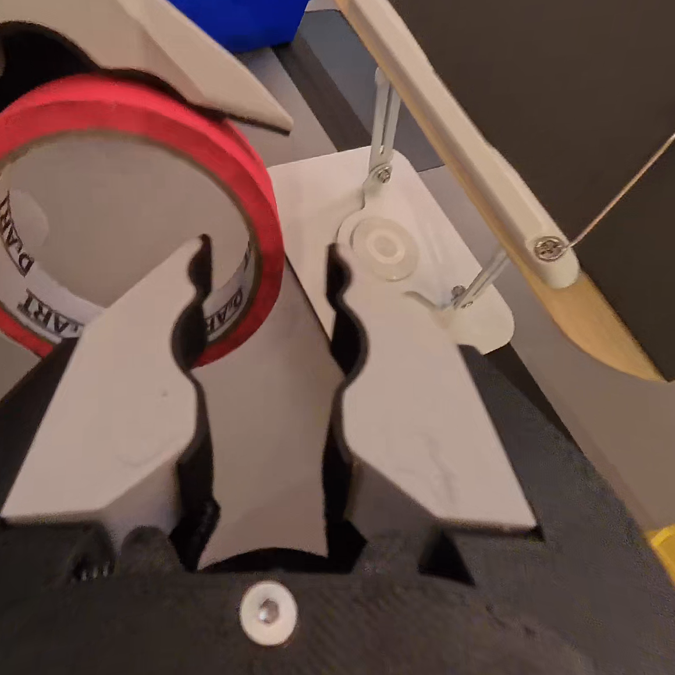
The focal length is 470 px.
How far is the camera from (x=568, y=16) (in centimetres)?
23.6

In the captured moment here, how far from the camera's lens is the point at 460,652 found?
2.08 inches

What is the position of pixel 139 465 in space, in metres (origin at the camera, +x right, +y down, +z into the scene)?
(-0.029, 0.018, 0.067)

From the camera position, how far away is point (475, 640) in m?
0.054

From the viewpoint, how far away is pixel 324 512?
0.319 metres

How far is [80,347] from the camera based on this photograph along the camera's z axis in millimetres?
85

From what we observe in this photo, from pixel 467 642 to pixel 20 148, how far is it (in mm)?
125

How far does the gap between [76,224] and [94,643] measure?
31.7 cm

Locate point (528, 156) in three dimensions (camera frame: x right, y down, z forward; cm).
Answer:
(9.1, -9.1, 23.9)

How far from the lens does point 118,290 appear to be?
0.304 m

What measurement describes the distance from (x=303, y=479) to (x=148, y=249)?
195mm

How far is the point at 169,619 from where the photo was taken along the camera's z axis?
50 millimetres

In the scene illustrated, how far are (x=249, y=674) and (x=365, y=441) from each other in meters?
0.035

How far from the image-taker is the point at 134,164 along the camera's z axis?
0.135 m

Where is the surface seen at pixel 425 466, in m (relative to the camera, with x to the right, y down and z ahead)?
(0.012, 0.018, 0.075)

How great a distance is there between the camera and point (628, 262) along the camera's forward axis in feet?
0.739
